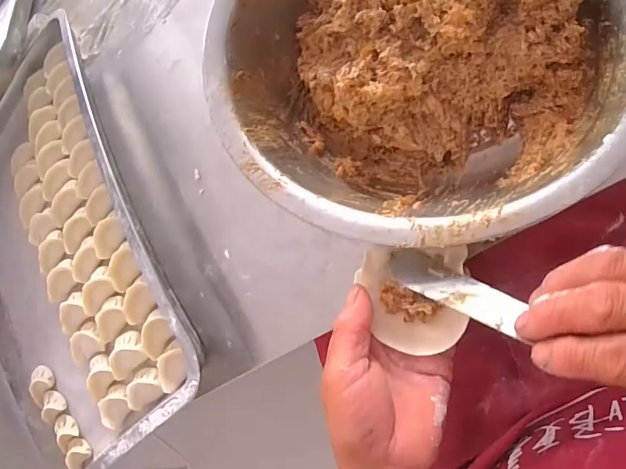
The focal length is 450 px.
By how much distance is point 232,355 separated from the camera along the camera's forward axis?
367 mm

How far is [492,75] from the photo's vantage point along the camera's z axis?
26.5 cm

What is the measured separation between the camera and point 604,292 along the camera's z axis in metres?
0.149

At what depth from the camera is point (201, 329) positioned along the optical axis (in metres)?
0.388

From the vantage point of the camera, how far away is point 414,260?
248 mm

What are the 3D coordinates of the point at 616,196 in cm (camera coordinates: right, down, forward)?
(27.8, -4.3, 35.1)

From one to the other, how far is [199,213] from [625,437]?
0.371 m

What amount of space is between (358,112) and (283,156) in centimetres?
5.3

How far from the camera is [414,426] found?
0.218 metres

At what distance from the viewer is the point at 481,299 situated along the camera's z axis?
211 mm

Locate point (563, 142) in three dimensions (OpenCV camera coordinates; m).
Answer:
(0.148, -0.060, 0.239)

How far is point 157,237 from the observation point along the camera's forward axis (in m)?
0.407

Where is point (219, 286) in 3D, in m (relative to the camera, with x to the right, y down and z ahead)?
(-0.080, 0.041, 0.373)

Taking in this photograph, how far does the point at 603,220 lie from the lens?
335 mm
